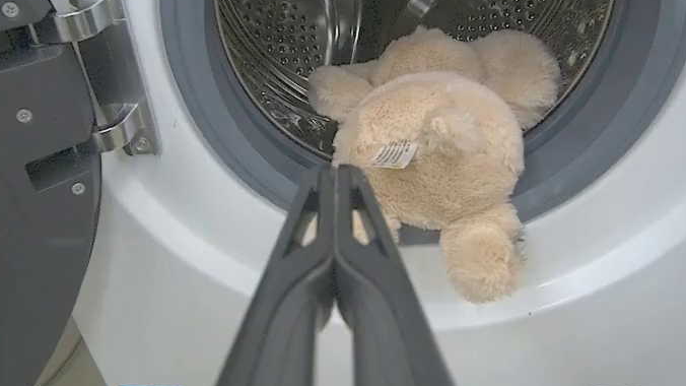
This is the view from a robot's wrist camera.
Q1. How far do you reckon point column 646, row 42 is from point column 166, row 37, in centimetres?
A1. The vector from point column 646, row 42 to point column 166, row 37 has a length of 31.0 cm.

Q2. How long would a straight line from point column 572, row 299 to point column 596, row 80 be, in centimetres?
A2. The 3D distance between point column 572, row 299 and point column 596, row 80 comes to 17.7 cm.

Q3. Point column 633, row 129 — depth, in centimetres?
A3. The depth of point column 633, row 129 is 34.0 cm.

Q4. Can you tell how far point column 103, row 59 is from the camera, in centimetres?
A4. Judging by eye, point column 103, row 59 is 31.6 cm from the camera.

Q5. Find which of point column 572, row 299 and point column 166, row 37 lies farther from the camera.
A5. Measured from the camera, the farther of point column 572, row 299 and point column 166, row 37 is point column 572, row 299.

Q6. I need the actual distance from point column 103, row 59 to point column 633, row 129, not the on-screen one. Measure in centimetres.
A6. In the real scene, point column 103, row 59 and point column 633, row 129 are separated by 36.1 cm, point to point.

